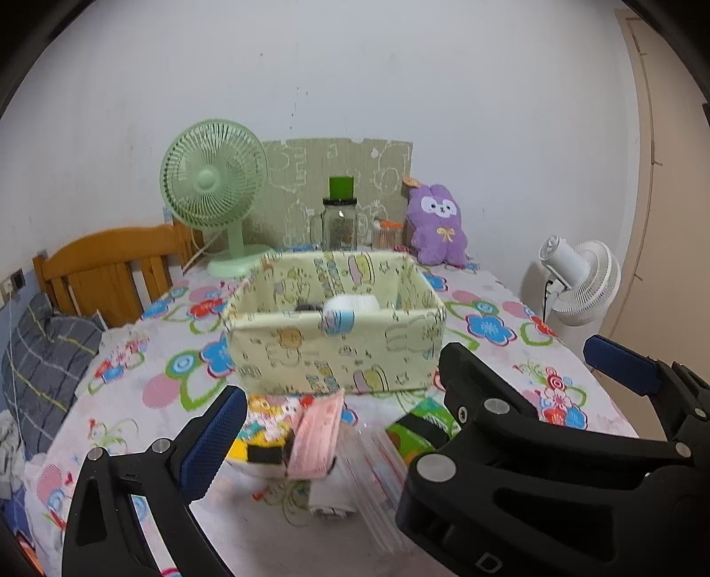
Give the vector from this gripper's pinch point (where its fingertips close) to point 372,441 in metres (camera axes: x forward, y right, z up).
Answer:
(0.064, 0.011, -0.066)

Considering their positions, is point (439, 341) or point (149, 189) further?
point (149, 189)

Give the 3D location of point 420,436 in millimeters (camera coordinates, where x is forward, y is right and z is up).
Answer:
(194, 49, -99)

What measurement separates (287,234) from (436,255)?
37.7cm

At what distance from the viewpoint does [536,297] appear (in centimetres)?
85.0

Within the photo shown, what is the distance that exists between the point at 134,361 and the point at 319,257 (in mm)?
302

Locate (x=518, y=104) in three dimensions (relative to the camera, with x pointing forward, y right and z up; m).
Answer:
(0.516, 0.464, 0.596)

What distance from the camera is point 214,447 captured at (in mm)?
80

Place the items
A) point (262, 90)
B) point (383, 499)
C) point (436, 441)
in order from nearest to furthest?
point (383, 499), point (436, 441), point (262, 90)

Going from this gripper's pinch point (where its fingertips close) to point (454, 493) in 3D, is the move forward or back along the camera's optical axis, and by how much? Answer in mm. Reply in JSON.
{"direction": "back", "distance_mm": 88}

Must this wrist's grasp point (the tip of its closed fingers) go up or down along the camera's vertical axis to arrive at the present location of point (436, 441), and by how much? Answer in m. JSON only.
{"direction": "down", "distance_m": 0.068}

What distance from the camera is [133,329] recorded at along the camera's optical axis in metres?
0.342

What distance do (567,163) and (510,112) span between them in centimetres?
28.0

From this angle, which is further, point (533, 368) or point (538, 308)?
point (538, 308)

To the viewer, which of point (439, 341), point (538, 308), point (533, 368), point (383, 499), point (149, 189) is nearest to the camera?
point (383, 499)

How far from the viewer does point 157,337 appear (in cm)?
33.1

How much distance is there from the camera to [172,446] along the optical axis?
0.216 feet

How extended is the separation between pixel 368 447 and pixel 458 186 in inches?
26.92

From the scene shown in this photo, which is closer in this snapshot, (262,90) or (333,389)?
(333,389)

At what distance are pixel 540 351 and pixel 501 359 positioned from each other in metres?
0.077

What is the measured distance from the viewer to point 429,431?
198 mm

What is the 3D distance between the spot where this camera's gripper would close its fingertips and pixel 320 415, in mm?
111

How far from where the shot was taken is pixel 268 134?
0.538 meters

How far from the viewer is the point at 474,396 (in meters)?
0.076

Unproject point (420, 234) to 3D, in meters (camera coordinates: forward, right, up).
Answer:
(0.586, 0.141, 0.171)

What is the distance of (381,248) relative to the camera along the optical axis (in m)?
0.639

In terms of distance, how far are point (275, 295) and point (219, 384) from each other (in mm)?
140
